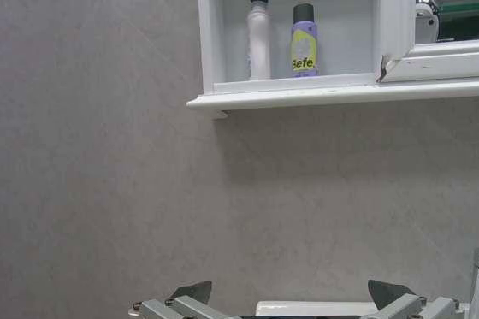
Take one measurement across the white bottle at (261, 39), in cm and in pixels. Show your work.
Actual span ≈ 3.4 cm
Edge pixels: (249, 40), (270, 39)
Span in pixels = √((270 − 249)² + (40 − 39)²) = 21 px
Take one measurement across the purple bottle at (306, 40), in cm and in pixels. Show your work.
Actual span ≈ 4.0 cm
Edge pixels: (292, 40), (316, 40)
Span in pixels = 316 − 292 = 24 px
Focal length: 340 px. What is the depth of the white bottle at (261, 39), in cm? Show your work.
Distance = focal length × actual span / span in pixels = 340 × 3.4 / 21 = 55.0 cm
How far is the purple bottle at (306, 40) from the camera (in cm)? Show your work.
Distance = focal length × actual span / span in pixels = 340 × 4.0 / 24 = 56.7 cm
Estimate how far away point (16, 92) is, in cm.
70.1
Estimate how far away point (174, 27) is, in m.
0.64
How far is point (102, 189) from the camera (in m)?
0.70
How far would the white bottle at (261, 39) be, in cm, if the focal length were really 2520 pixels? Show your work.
Distance = focal length × actual span / span in pixels = 2520 × 3.4 / 21 = 408.0 cm
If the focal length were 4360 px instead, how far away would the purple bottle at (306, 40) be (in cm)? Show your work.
Distance = focal length × actual span / span in pixels = 4360 × 4.0 / 24 = 726.7 cm
